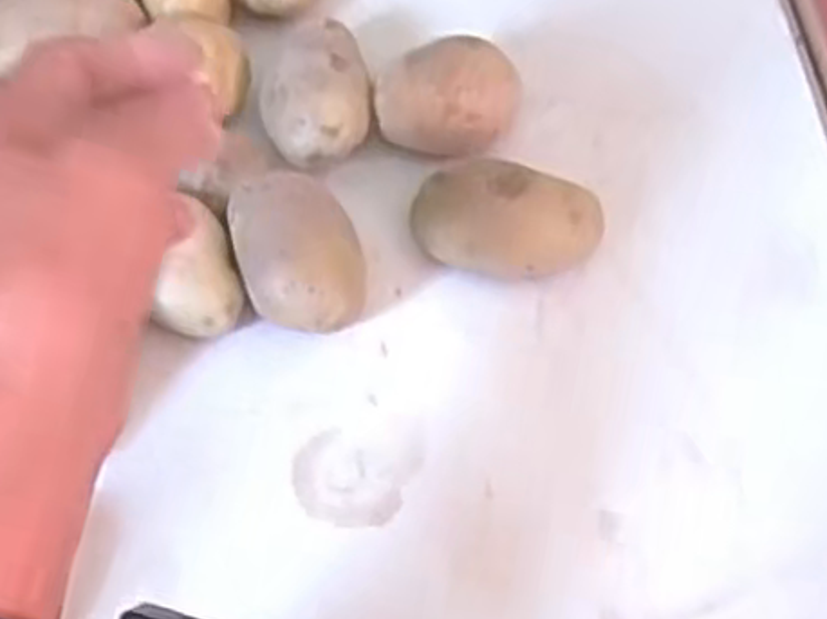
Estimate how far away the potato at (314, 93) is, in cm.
54.4
